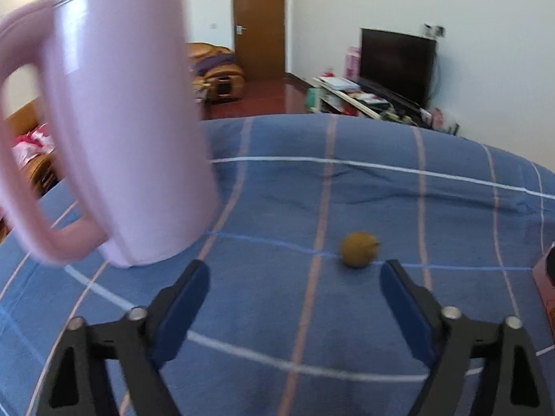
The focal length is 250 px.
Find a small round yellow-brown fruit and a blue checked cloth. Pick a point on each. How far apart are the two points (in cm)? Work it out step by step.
Small round yellow-brown fruit: pixel (357, 251), depth ≈ 17.0 cm
Blue checked cloth: pixel (295, 350), depth ≈ 12.6 cm
Gap in the image plane ≈ 6.9 cm
Depth gap = 17.0 - 12.6 = 4.4 cm
Total distance = sqrt(gap in the image plane^2 + depth gap^2) = sqrt(6.9^2 + 4.4^2) = 8.2 cm
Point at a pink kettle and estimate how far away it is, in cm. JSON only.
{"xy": [119, 31], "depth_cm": 8.4}
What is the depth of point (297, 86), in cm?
358.7
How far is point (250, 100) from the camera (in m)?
2.97
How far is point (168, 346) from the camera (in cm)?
6.1
